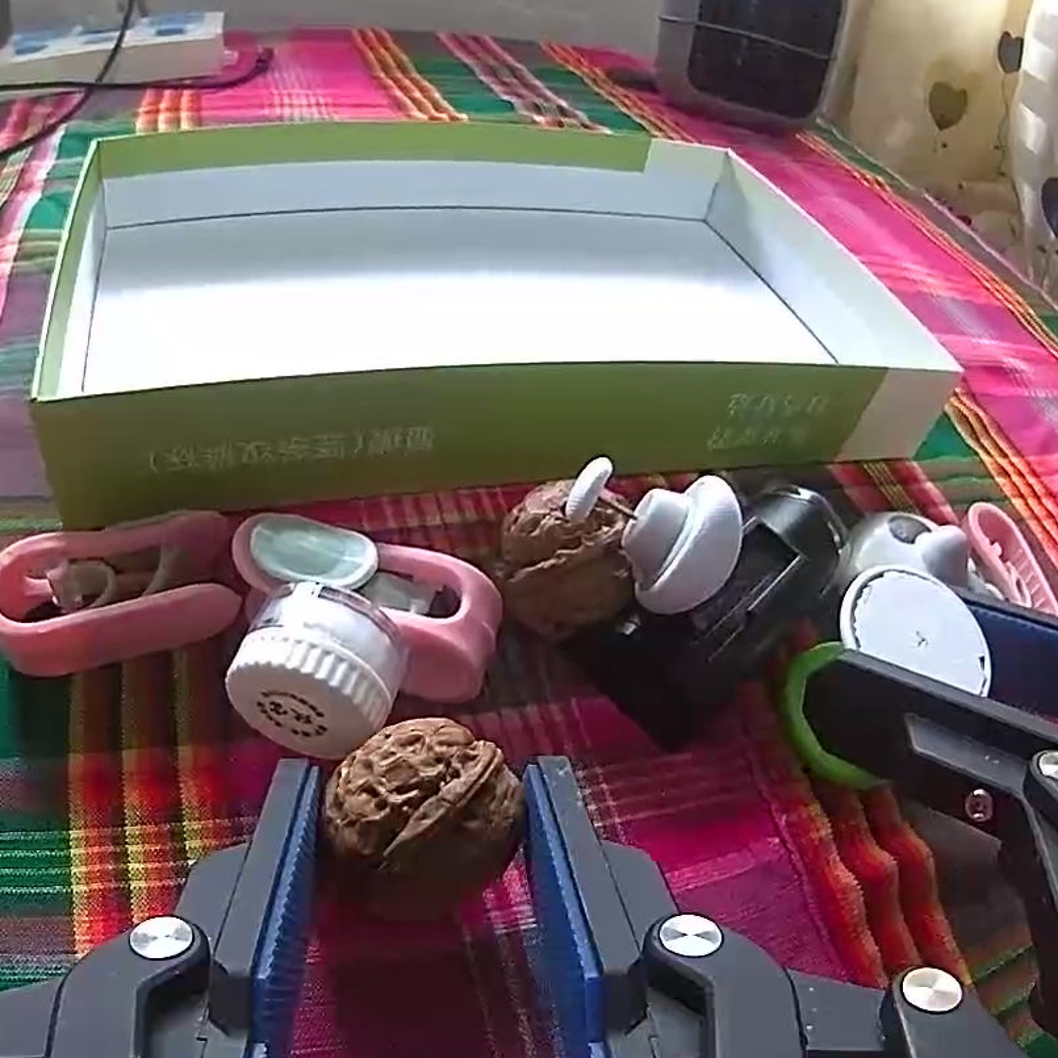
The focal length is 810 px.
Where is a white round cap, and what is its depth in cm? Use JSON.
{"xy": [309, 663], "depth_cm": 12.1}
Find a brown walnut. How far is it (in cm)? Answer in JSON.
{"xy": [421, 826], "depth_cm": 10.5}
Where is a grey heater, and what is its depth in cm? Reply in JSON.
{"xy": [749, 19], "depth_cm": 37.1}
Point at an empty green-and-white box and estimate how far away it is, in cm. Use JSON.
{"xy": [460, 446], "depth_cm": 17.2}
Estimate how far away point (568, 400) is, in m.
0.169
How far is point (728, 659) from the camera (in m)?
0.140
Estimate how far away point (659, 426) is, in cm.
18.1
